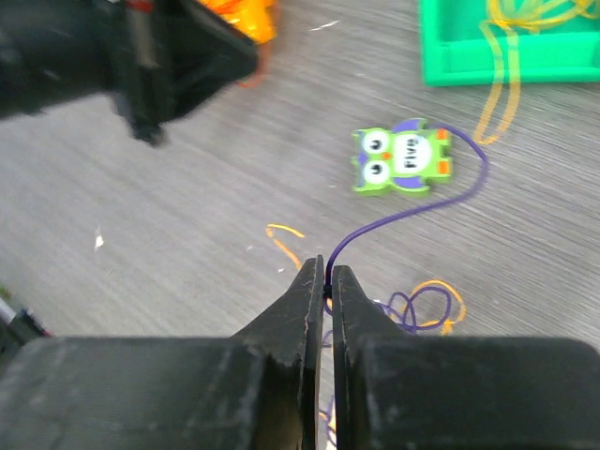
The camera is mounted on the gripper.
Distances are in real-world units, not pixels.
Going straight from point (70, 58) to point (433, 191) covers 0.228 m.
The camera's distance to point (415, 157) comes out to 0.280 m.
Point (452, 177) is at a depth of 0.284 m.
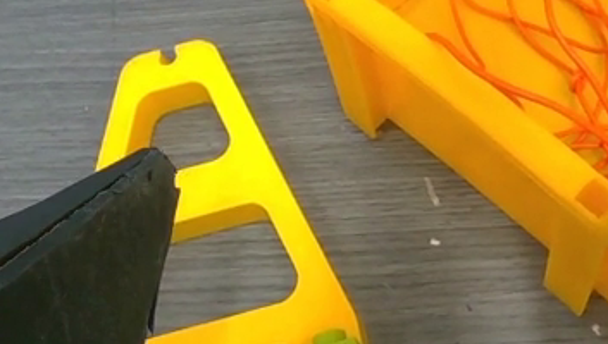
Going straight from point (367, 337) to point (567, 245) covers 0.074 m.
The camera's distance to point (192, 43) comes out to 0.275 m.
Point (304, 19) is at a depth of 0.290 m.
